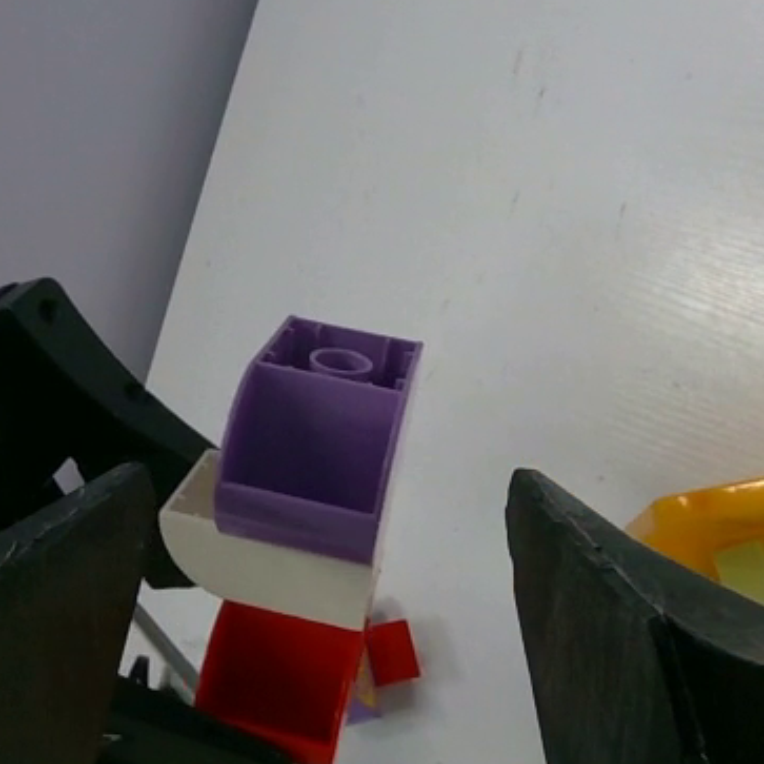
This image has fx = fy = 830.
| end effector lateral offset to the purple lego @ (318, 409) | Left: 0.002m. |
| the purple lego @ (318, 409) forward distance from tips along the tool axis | 0.016m. |
